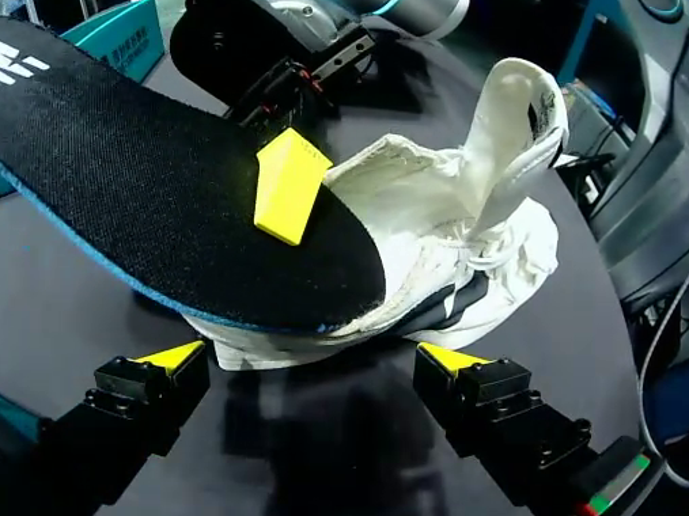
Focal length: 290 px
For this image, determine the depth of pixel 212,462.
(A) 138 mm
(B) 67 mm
(A)
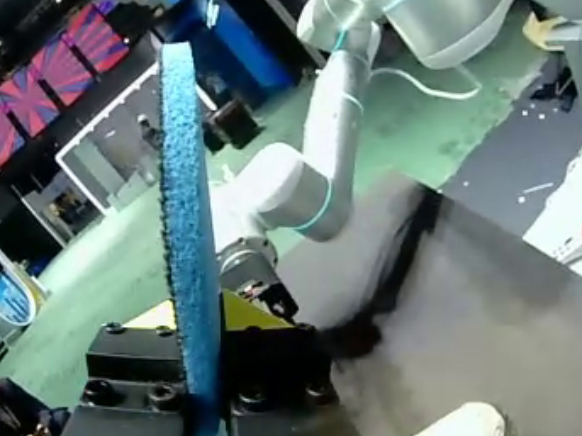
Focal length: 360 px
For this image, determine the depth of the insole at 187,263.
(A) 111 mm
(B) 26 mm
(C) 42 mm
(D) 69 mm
(D)
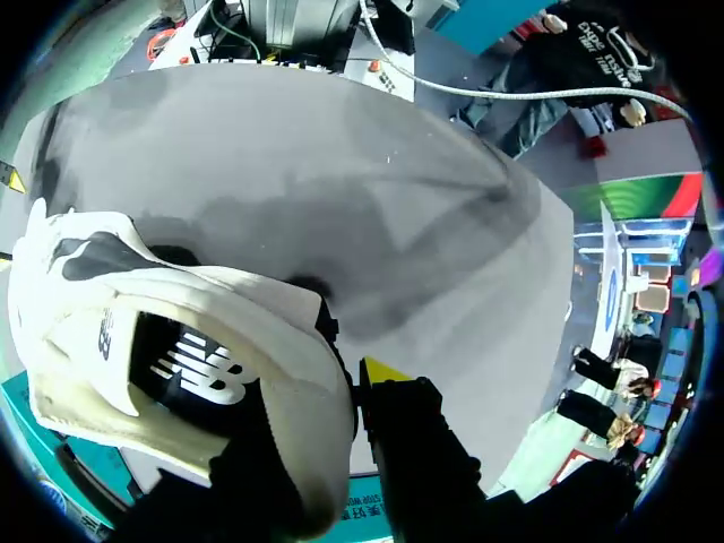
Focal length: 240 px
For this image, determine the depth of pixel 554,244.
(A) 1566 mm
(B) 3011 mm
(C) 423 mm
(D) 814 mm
(C)
